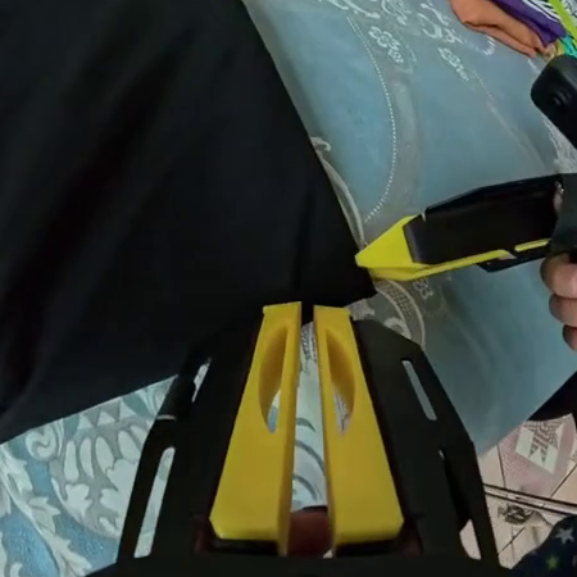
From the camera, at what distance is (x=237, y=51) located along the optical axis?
0.905ft

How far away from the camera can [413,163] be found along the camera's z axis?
34.5 centimetres

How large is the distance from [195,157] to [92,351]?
14.4 cm

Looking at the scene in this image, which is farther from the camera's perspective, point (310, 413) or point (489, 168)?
point (489, 168)

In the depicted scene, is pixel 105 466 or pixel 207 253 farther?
pixel 207 253

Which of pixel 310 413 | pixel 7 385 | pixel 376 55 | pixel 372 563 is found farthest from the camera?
pixel 376 55

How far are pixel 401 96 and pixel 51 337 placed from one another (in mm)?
413

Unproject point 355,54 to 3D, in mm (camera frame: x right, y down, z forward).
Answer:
(75, -275, 370)

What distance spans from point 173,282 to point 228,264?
1.46 inches

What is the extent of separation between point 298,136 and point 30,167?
19.5cm

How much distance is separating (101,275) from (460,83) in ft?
1.730

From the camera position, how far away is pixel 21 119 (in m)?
0.190

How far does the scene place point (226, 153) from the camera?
24.7 centimetres

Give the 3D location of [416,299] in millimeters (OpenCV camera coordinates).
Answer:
(109, 8, 295)

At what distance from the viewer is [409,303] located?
29.1 centimetres

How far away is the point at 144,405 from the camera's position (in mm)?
194

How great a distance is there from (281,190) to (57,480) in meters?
0.238

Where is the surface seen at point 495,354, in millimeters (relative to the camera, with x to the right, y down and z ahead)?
(203, 62, 314)

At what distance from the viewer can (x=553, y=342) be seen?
0.362m

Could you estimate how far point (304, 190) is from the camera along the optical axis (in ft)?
0.862

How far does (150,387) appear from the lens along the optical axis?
200 millimetres

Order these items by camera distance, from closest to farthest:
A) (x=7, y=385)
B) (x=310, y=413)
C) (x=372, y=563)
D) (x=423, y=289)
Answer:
(x=372, y=563) → (x=7, y=385) → (x=310, y=413) → (x=423, y=289)
